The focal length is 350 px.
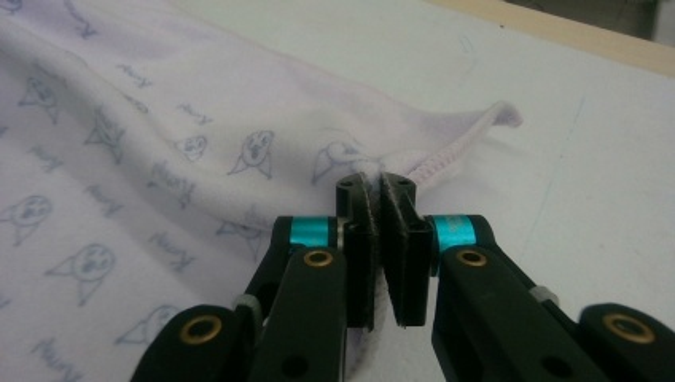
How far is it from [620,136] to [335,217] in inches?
8.04

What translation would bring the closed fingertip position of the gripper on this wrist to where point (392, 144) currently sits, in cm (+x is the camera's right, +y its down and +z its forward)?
(2.1, -3.2, 7.6)

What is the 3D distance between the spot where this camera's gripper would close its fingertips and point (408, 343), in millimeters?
66

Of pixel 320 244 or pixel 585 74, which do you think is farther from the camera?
pixel 585 74

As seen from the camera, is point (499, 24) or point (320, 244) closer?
point (320, 244)

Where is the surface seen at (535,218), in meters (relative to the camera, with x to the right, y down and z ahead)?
(0.100, 0.014, 0.173)

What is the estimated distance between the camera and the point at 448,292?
6.9 cm

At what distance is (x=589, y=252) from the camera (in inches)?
6.37

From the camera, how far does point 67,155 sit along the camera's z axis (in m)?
0.195

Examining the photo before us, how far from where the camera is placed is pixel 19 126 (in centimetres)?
20.0

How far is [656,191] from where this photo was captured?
7.04 inches

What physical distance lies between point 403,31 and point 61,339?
0.921 ft

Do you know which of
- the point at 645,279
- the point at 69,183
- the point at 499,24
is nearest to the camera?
the point at 645,279

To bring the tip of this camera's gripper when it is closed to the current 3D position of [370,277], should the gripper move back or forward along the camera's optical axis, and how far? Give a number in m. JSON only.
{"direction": "back", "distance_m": 0.027}

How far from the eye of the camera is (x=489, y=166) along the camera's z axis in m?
0.192

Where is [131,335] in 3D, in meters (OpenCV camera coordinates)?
(-0.083, 0.059, 0.139)

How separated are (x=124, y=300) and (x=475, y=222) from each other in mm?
149

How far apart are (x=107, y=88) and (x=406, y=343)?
20.7 centimetres

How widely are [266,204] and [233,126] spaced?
64 mm

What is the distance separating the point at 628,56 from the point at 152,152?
32.9 cm

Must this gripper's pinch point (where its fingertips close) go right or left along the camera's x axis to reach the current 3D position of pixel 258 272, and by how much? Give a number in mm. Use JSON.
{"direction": "left", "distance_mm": 26}

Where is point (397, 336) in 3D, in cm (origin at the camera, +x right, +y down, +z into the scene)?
(2.4, 5.9, 13.9)

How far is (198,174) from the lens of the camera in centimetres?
16.8

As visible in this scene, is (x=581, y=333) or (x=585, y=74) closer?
(x=581, y=333)

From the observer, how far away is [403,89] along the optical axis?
0.754 feet

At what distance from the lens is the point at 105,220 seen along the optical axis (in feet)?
0.580

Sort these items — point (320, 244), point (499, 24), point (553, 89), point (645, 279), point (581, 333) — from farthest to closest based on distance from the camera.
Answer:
1. point (499, 24)
2. point (553, 89)
3. point (645, 279)
4. point (320, 244)
5. point (581, 333)
